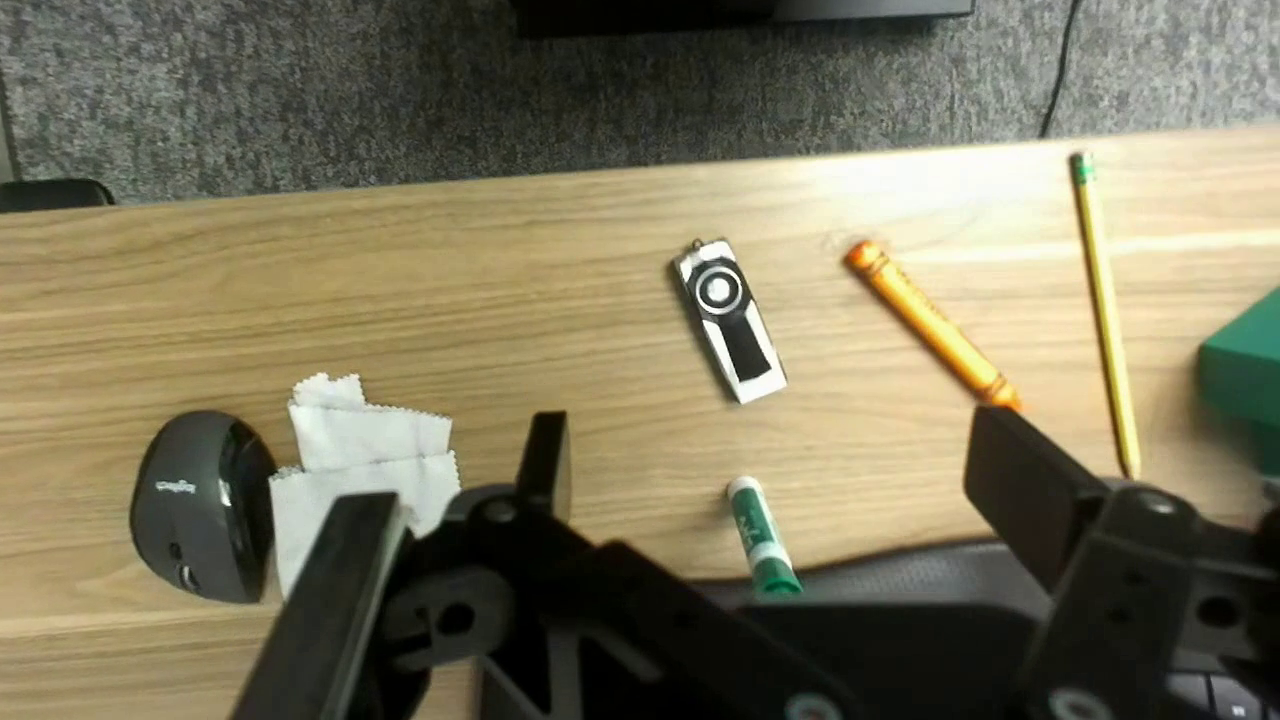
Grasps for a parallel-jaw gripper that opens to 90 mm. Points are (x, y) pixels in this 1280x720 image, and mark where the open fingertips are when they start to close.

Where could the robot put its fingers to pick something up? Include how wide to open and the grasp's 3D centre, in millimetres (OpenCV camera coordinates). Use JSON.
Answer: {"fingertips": [[720, 561], [809, 534]], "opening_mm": 40, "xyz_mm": [53, 80, 316]}

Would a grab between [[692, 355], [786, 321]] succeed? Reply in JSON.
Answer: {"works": true}

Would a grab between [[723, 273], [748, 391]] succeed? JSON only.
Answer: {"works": false, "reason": "too_narrow"}

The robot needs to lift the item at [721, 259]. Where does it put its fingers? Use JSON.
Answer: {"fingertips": [[684, 337], [774, 296]]}

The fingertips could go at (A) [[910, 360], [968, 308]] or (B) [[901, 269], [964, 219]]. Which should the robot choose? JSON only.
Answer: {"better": "A", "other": "finger_hits_object"}

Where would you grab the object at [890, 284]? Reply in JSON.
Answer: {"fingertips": [[897, 342], [949, 293]]}

